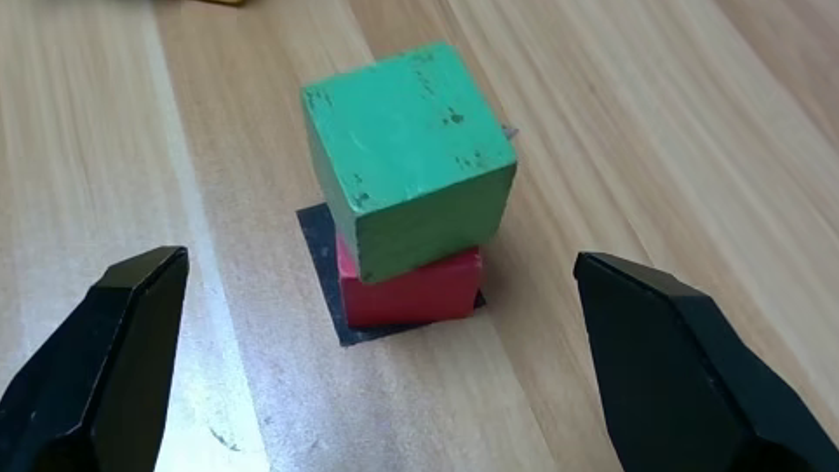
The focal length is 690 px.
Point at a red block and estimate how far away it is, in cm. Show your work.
Location: (436, 291)
Edge pixels: (340, 282), (479, 282)
Apparent size = 479 - 340 = 139 px
True size: about 4.3 cm
Distance from the camera = focal length * true size / apparent size = 690 * 4.3 / 139 = 21.3 cm
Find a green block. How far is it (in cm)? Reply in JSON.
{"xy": [413, 157], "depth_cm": 17.1}
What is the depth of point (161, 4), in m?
0.309
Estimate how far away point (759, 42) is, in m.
0.277
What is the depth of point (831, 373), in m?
0.214
